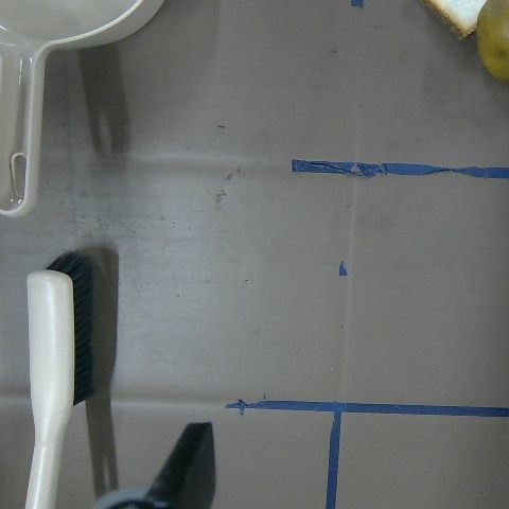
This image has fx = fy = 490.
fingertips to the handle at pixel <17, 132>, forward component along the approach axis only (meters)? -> 0.220
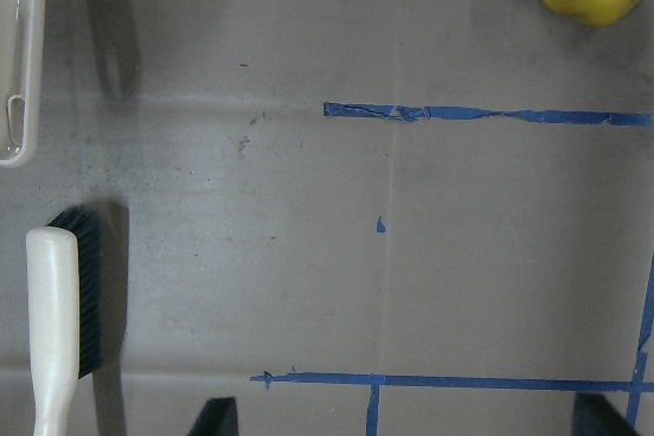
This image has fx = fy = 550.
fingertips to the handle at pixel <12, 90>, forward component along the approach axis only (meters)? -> 0.216
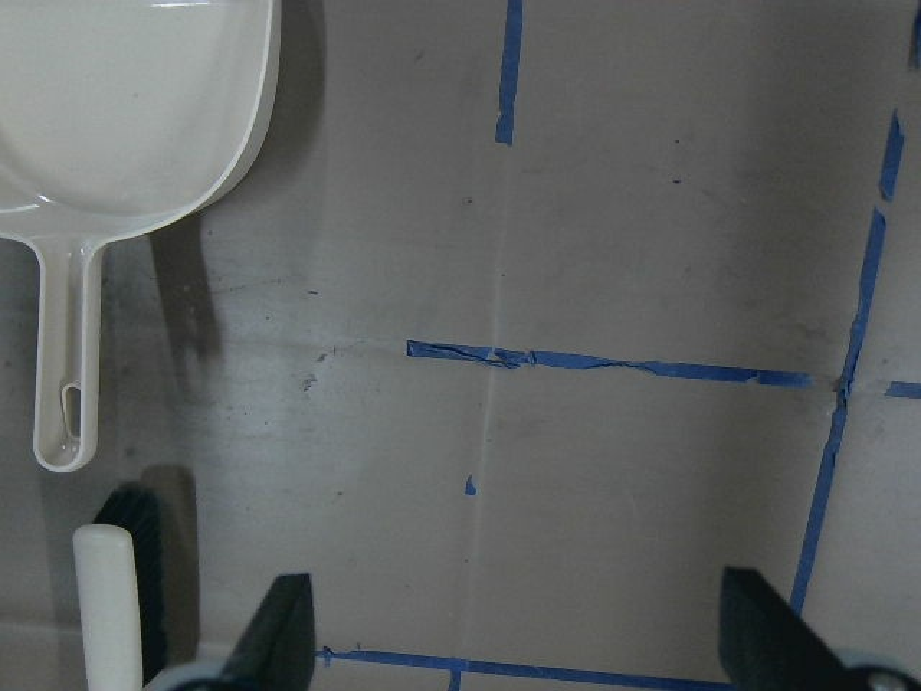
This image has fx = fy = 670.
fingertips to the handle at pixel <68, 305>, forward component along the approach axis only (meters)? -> 0.216
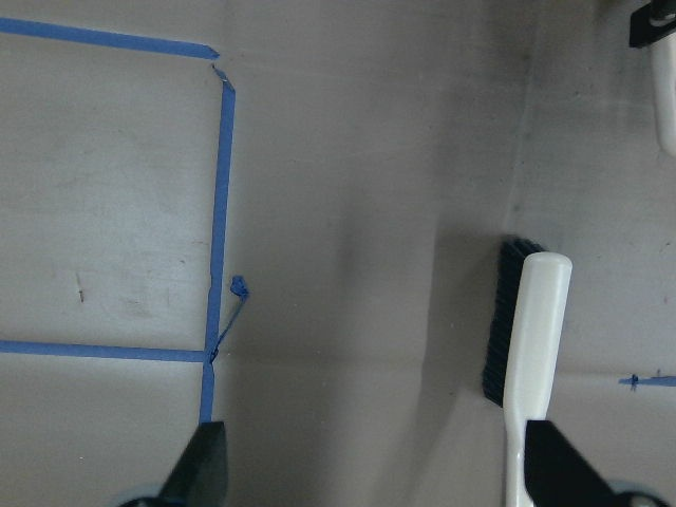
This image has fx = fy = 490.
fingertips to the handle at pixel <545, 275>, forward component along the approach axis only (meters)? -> 0.211
